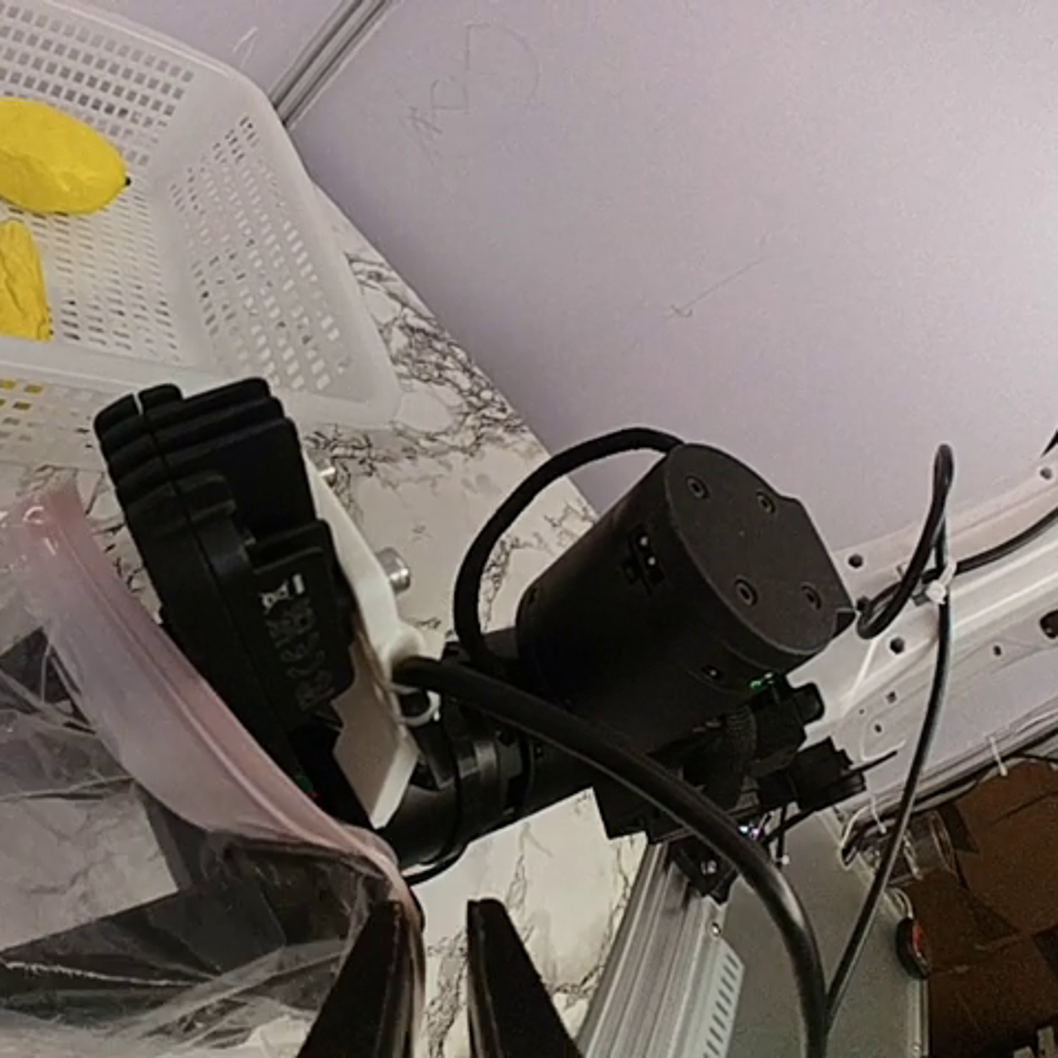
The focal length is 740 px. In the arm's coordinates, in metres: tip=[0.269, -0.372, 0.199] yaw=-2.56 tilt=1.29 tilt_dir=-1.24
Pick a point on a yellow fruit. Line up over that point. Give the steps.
Yellow fruit: at (45, 159)
Going straight down, the gripper lands at: (311, 962)
Gap right in the image ≈ -0.173 m
Gap up in the image ≈ 0.377 m
Image right, in the arm's axes = (cos(yaw), sin(yaw)) = (cos(-2.56), sin(-2.56)) = (-0.836, -0.549)
Image up, in the arm's axes = (-sin(yaw), cos(yaw)) = (0.549, -0.836)
Move = gap right * image right + gap up * image up = -0.173 * (-0.836, -0.549) + 0.377 * (0.549, -0.836) = (0.352, -0.220) m
New position = tip + move = (0.269, -0.372) + (0.352, -0.220) = (0.621, -0.592) m
Distance to move = sqrt(0.352^2 + (-0.220)^2) = 0.415 m
Lined up already (within 0.02 m)? 0.415 >= 0.02, so no
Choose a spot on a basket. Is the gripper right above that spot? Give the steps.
Basket: at (210, 276)
Going straight down, the gripper lands at: (311, 962)
Gap right in the image ≈ -0.047 m
Gap up in the image ≈ 0.391 m
Image right, in the arm's axes = (cos(yaw), sin(yaw)) = (cos(-2.56), sin(-2.56)) = (-0.836, -0.549)
Image up, in the arm's axes = (-sin(yaw), cos(yaw)) = (0.549, -0.836)
Move = gap right * image right + gap up * image up = -0.047 * (-0.836, -0.549) + 0.391 * (0.549, -0.836) = (0.254, -0.301) m
New position = tip + move = (0.269, -0.372) + (0.254, -0.301) = (0.523, -0.673) m
Distance to move = sqrt(0.254^2 + (-0.301)^2) = 0.394 m
Lined up (within 0.02 m)? 0.394 >= 0.02, so no
